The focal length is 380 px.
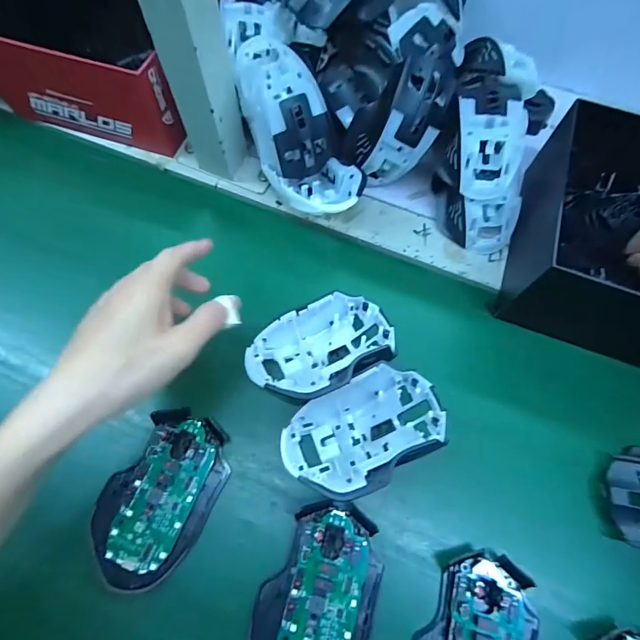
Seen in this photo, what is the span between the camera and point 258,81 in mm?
317

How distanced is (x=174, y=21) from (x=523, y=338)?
366mm

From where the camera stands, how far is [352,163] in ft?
1.166

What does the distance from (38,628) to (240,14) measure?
0.487 m

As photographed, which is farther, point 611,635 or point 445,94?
point 445,94

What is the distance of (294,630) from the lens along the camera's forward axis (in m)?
0.242

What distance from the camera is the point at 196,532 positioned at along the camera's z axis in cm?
26.8

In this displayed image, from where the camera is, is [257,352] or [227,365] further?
[227,365]

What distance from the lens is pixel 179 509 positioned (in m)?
0.267

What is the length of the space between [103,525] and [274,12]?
0.435 metres

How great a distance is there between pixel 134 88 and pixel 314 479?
0.345 m

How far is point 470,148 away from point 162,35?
24.3 cm

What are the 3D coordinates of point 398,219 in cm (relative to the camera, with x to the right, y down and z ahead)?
(7.6, -9.8, 37.2)

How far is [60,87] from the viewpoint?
0.353 m

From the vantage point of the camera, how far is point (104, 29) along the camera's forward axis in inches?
17.31

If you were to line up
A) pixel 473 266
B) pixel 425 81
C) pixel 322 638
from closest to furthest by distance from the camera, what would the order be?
pixel 322 638
pixel 425 81
pixel 473 266

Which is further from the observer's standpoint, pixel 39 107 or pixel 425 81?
pixel 39 107

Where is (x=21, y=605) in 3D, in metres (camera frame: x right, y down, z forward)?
(-0.197, 0.188, 0.253)

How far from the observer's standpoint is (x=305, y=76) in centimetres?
32.0

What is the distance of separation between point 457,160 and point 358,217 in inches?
3.91

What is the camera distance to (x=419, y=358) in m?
0.374

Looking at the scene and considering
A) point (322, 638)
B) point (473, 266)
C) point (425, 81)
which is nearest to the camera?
point (322, 638)

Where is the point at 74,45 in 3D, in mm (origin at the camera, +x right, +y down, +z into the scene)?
(-271, -303, 422)
